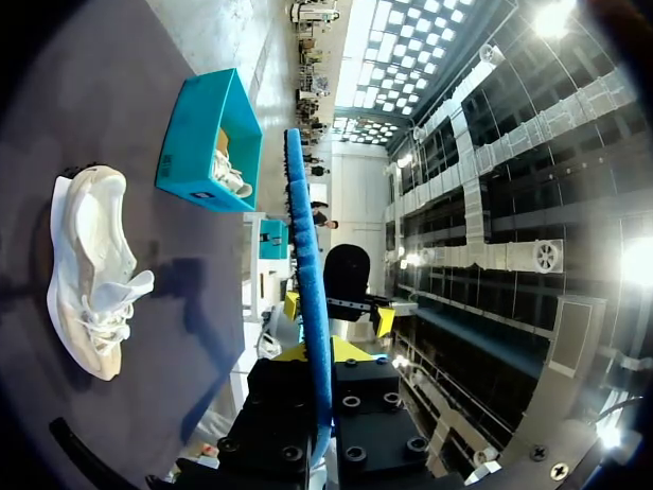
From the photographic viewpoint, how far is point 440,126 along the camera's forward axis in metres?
6.609

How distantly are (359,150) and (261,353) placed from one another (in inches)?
326.26

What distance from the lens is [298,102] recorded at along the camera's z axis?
23.444 ft

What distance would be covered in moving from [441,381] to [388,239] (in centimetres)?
567.7

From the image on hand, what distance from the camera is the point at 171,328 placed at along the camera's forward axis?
411mm

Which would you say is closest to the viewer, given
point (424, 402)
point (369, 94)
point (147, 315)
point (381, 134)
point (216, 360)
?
point (147, 315)

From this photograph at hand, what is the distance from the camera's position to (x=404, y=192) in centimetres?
878.2

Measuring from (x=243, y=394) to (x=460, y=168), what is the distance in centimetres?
761.0

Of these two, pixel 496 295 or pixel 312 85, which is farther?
pixel 312 85

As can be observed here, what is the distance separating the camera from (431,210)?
24.367 ft

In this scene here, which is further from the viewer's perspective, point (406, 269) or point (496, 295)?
point (406, 269)

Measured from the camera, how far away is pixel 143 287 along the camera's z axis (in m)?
0.168

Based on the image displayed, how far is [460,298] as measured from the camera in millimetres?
5715

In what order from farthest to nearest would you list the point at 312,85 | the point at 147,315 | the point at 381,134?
1. the point at 381,134
2. the point at 312,85
3. the point at 147,315

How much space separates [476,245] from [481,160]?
7.889 ft

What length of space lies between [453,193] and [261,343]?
6900 mm

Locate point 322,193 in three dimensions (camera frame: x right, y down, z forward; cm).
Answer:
(-14.0, -192.3, 824.7)

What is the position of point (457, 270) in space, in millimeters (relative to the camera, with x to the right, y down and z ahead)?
(4003, 772, 6001)

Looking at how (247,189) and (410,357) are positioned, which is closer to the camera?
(247,189)

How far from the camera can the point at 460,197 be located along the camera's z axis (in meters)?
6.123

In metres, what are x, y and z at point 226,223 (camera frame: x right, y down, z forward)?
(-0.384, -0.085, 0.798)

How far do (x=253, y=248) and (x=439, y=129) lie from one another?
822.9 centimetres

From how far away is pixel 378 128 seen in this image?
847.1 centimetres
